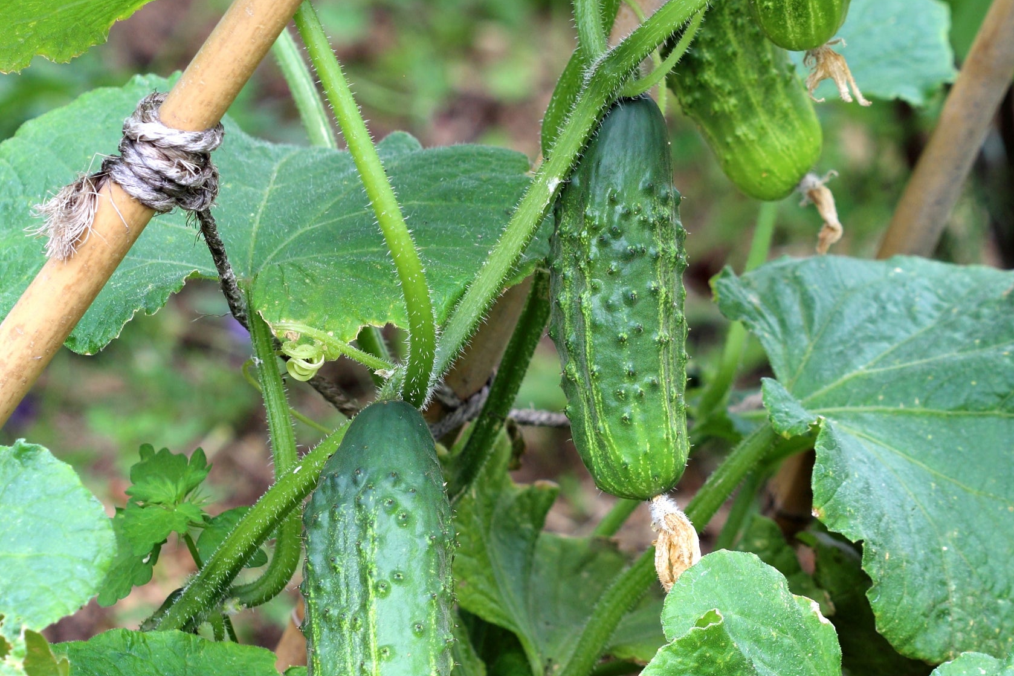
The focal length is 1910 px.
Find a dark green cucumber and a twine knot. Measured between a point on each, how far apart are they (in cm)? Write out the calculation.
Dark green cucumber: pixel (380, 624), depth ~ 50.1 cm
Twine knot: pixel (139, 175), depth ~ 50.8 cm
Difference in the image plane ~ 13.5 cm
Depth difference = 50.8 - 50.1 = 0.7 cm
Distance = sqrt(difference in the image plane**2 + depth difference**2) = sqrt(13.5**2 + 0.7**2) = 13.5 cm
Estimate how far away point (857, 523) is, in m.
0.57
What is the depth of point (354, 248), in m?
0.59
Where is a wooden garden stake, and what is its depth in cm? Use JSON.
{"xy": [999, 46], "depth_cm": 73.4}
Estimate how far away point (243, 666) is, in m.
0.56
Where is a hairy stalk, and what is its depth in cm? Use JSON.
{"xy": [640, 49], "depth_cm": 53.7}
